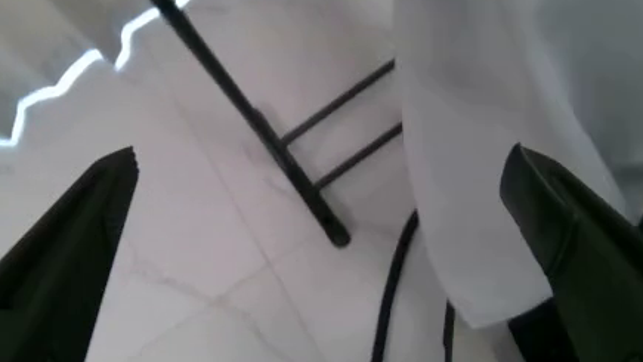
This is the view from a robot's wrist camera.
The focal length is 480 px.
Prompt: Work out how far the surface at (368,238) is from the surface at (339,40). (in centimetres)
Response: 50.5

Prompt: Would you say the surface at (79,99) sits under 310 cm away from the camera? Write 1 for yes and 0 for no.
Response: 1

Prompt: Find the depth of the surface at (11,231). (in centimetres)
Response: 118.2

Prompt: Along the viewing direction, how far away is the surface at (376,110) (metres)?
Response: 1.086

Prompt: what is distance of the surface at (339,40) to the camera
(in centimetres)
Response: 118.7

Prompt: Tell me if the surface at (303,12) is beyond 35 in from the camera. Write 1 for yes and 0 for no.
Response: 1

